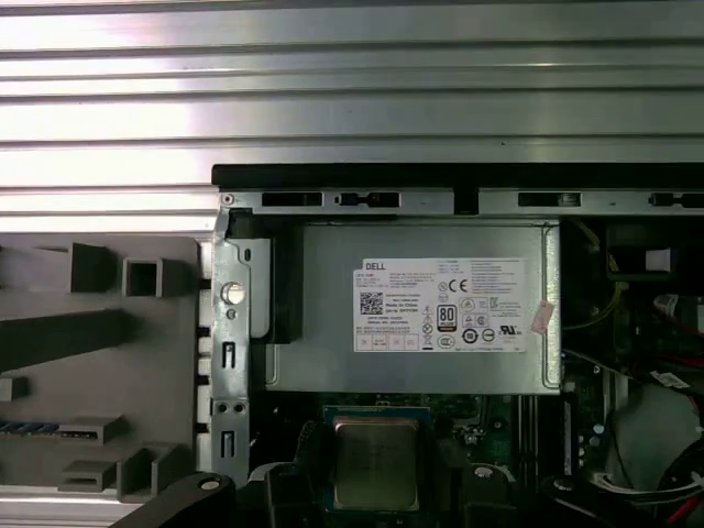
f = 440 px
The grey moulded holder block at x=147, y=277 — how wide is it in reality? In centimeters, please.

2.8

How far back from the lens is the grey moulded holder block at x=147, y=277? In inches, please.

13.5

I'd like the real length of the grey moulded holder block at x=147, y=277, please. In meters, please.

0.055

